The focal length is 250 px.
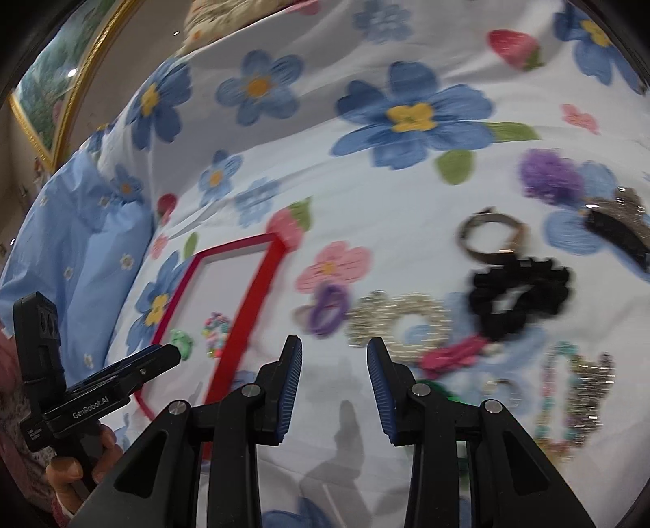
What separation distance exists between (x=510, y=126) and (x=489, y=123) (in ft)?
0.111

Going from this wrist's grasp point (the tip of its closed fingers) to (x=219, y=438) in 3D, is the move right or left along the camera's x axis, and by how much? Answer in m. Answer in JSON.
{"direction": "left", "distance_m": 0.032}

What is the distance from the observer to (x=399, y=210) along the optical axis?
0.255m

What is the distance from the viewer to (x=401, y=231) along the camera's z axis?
0.240 meters

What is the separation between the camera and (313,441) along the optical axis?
16.0 centimetres

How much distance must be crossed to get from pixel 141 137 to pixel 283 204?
492mm

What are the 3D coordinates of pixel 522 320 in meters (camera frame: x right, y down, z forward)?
(0.125, 0.027, 0.126)

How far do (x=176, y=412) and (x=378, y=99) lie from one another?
495 mm

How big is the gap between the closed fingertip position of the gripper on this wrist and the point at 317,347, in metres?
0.090

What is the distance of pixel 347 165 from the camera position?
348mm

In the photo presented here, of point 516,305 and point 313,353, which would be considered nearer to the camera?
point 516,305

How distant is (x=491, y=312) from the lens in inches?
5.60

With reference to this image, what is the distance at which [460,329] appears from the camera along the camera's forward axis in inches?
6.34

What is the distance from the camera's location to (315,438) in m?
0.162

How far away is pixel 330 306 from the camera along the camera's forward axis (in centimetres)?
23.0

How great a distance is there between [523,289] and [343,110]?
42.3 cm

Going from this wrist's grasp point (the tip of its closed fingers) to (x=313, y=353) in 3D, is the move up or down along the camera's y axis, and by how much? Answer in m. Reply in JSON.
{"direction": "down", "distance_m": 0.030}

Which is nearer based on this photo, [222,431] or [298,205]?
[222,431]

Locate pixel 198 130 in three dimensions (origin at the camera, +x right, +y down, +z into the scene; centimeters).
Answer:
(-29.8, -33.3, 43.4)

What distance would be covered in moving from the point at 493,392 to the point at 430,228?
0.516 feet

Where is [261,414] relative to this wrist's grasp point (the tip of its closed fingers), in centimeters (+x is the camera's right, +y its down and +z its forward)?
(-2.4, 0.8, -5.8)

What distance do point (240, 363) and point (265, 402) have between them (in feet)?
0.632

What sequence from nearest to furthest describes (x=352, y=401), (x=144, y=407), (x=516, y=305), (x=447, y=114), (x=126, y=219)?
(x=516, y=305) < (x=352, y=401) < (x=144, y=407) < (x=447, y=114) < (x=126, y=219)

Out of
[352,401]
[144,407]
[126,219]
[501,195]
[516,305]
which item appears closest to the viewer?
[516,305]

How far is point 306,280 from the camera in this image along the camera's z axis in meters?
0.271

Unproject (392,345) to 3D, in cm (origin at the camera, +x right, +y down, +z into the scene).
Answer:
(4.6, 4.9, 17.7)

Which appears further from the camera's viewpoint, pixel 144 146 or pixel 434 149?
pixel 144 146
